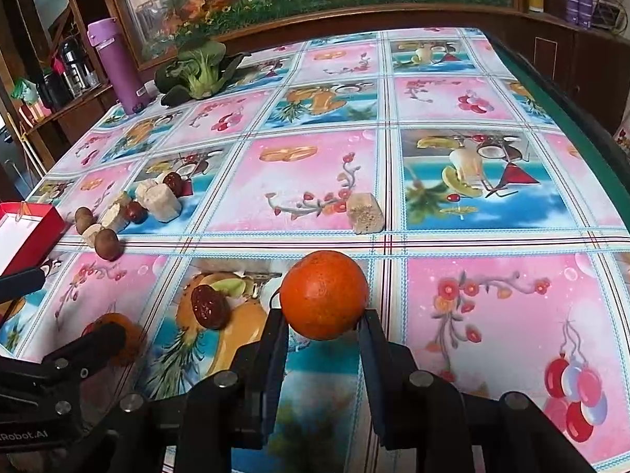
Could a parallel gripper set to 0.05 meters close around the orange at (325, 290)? yep
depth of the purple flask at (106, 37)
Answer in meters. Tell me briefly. The camera is separated from the purple flask at (106, 37) by 0.414 meters.
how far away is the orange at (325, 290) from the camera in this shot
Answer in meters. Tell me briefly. The estimated depth of the orange at (325, 290) from the camera is 0.105 meters.
